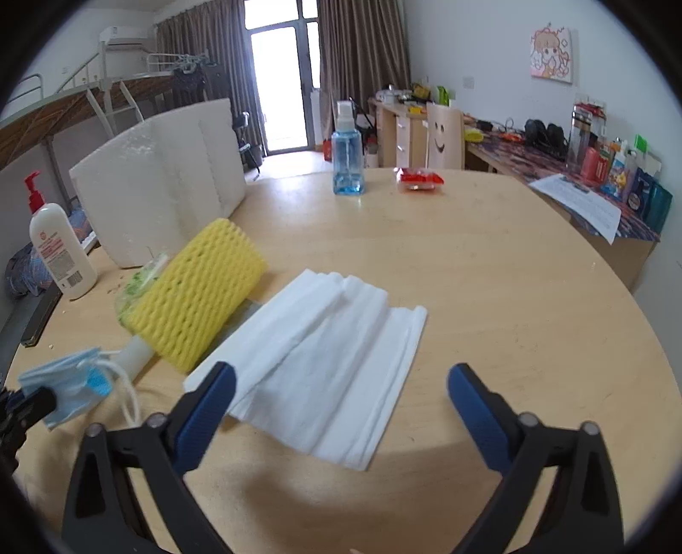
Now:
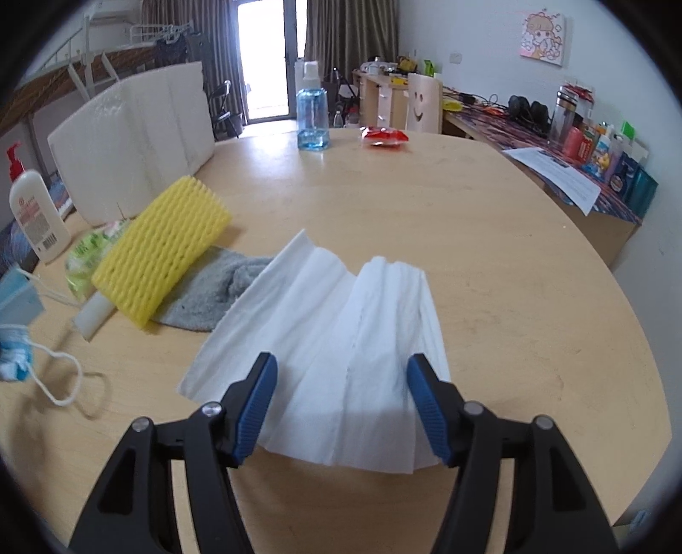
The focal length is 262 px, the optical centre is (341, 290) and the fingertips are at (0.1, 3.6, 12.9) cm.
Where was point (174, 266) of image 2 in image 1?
[216, 313]
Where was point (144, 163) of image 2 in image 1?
[176, 206]
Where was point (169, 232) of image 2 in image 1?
[209, 276]
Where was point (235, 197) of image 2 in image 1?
[274, 245]
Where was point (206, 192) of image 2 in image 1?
[241, 236]
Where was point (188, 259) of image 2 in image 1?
[229, 306]
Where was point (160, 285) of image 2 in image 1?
[205, 331]
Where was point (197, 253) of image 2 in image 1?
[237, 300]
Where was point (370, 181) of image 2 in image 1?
[412, 231]
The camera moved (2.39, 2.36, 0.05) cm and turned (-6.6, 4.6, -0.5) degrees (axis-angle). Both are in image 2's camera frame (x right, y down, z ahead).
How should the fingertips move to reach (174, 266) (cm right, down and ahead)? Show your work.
Same point in image 1: (216, 313)
Lens distortion: too large to triangulate
Depth ≈ 14.7 cm
Right of the camera ≈ -11.0 cm
Down from the camera ≈ -1.5 cm
Offset = (right, down, depth) - fingertips = (-11.0, -1.5, 14.7) - (0.1, 3.6, 12.9) = (-11.1, -5.1, 1.8) cm
Would the fingertips close on that exact spot? no
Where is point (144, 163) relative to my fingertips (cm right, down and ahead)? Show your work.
Same point in image 1: (176, 206)
Lens distortion: too large to triangulate
Depth ≈ 18.5 cm
Right of the camera ≈ -20.0 cm
Down from the camera ≈ -12.8 cm
Offset = (right, down, depth) - fingertips = (-20.0, -12.8, 18.5) - (0.1, 3.6, 12.9) = (-20.1, -16.4, 5.6) cm
Would the fingertips close on that exact spot? no
